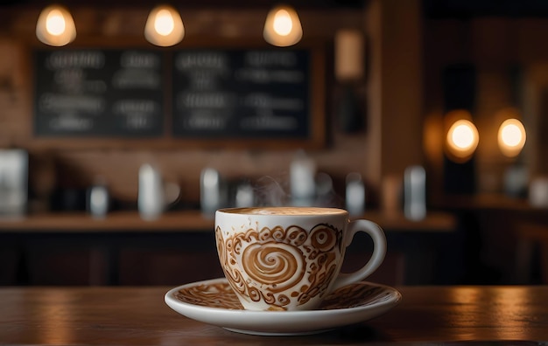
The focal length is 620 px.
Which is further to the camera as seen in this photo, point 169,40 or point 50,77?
point 50,77

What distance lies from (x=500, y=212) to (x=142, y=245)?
10.8 ft

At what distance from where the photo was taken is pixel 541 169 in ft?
18.7

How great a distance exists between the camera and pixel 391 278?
10.2 ft

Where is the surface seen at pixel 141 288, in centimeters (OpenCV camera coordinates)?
(-24, 21, 112)

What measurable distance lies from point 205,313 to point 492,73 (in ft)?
18.0

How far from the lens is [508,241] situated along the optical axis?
522 cm

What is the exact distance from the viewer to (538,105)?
18.5 feet

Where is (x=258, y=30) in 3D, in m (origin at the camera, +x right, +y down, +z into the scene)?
(-0.10, -0.95, 4.07)

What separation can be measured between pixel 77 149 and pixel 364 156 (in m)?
1.89

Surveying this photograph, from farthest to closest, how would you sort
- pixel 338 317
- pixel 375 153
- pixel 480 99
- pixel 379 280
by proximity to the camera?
pixel 480 99 > pixel 375 153 > pixel 379 280 > pixel 338 317

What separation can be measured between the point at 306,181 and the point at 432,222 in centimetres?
92

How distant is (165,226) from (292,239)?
2.44m

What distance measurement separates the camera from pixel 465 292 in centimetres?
106

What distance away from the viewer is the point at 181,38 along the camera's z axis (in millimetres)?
3963

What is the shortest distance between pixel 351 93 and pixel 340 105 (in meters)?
0.10

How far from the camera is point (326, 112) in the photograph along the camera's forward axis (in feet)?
13.3

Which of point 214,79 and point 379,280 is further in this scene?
point 214,79

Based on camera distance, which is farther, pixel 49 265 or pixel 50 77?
pixel 50 77

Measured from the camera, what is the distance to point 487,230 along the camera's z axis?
5191 millimetres

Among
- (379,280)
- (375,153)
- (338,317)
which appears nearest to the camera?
(338,317)

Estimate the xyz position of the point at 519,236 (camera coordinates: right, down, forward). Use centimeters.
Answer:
(204, 53, 511)

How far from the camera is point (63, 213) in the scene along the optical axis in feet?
11.9
